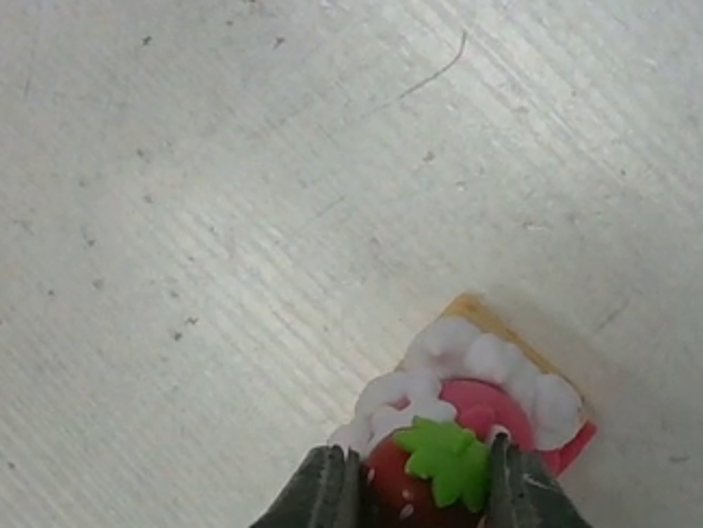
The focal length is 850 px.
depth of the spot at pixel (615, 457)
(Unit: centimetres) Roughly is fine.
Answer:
Along the camera's viewing axis, the spot at pixel (615, 457) is 19 centimetres out.
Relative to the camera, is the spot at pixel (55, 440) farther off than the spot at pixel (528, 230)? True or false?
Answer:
True.
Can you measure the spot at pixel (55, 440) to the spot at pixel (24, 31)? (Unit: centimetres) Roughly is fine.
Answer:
Taking depth into account, the spot at pixel (55, 440) and the spot at pixel (24, 31) are 10 centimetres apart.
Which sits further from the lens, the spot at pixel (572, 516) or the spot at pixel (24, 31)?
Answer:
Measured from the camera, the farther of the spot at pixel (24, 31) and the spot at pixel (572, 516) is the spot at pixel (24, 31).
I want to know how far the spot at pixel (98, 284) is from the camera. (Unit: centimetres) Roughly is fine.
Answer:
The range from the camera to the spot at pixel (98, 284) is 22 centimetres.
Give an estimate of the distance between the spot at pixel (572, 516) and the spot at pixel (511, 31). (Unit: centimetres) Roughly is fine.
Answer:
Between the spot at pixel (572, 516) and the spot at pixel (511, 31), the distance is 12 centimetres.
